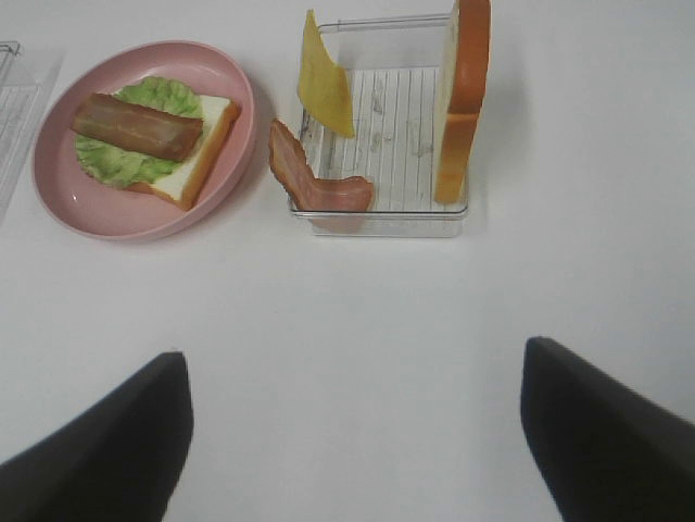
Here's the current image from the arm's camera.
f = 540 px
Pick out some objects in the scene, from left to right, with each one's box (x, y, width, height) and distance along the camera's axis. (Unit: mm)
- pink plate: [34, 41, 222, 199], 482 mm
- brown meat slice: [71, 94, 132, 67], 490 mm
- green lettuce leaf: [75, 76, 127, 112], 470 mm
- bread slice: [126, 95, 114, 116], 455 mm
- brown meat slice: [269, 119, 105, 93], 391 mm
- yellow cheese slice: [298, 10, 57, 127], 467 mm
- bread slice: [433, 0, 58, 203], 329 mm

